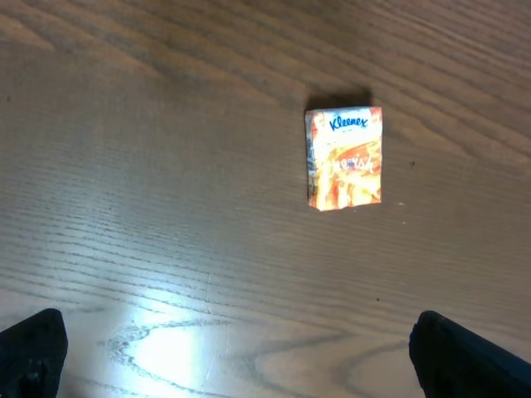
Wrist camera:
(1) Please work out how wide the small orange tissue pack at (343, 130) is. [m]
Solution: Around 0.057 meters
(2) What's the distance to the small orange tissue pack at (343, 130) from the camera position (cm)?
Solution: Around 26.1 centimeters
